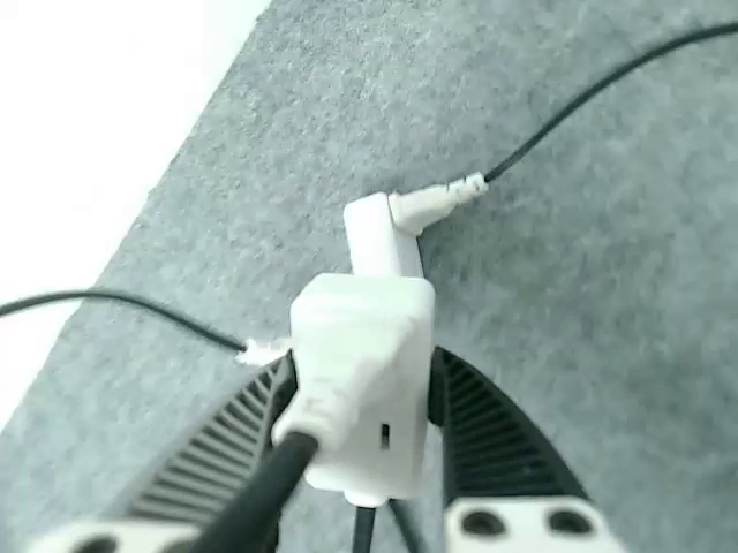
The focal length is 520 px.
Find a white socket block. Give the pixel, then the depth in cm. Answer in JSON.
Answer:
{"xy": [363, 335], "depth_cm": 11.3}

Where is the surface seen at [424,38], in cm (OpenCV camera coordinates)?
(2.4, -8.4, 18.8)

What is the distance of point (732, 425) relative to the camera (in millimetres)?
158

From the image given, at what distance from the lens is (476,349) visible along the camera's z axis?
186 millimetres

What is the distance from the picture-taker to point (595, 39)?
17.0cm

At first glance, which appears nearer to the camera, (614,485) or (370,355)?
(370,355)

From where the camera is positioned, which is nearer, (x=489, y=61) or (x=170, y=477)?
(x=170, y=477)

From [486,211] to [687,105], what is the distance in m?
0.068

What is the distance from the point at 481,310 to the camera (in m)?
0.185

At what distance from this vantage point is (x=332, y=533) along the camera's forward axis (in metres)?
0.215

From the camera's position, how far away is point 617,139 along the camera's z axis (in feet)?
0.550

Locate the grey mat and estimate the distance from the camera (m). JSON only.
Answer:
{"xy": [600, 347], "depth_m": 0.172}

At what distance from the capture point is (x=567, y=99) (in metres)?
0.173

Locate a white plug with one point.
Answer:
[378,232]

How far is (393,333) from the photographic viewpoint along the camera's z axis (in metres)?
0.112

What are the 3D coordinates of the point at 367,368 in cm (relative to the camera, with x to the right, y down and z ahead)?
(0.2, 2.0, 11.1)

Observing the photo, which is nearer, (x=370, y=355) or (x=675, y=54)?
(x=370, y=355)

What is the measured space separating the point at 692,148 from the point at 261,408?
14.9 cm

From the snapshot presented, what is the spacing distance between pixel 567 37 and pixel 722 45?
45mm
